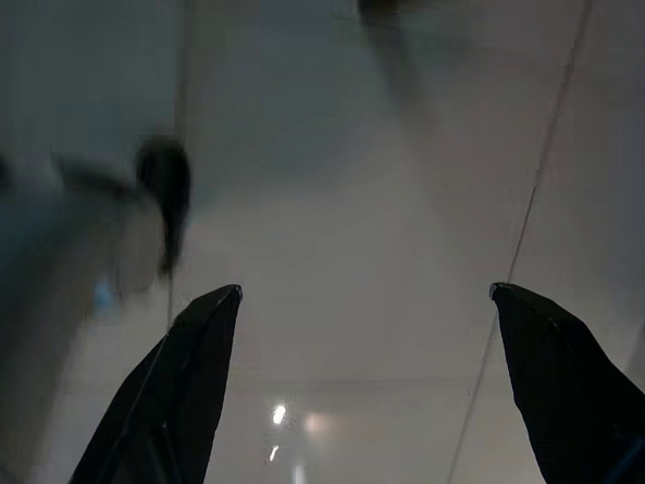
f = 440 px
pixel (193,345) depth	81mm
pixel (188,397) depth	75mm
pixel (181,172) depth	506mm
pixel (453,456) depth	813mm
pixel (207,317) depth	89mm
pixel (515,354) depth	100mm
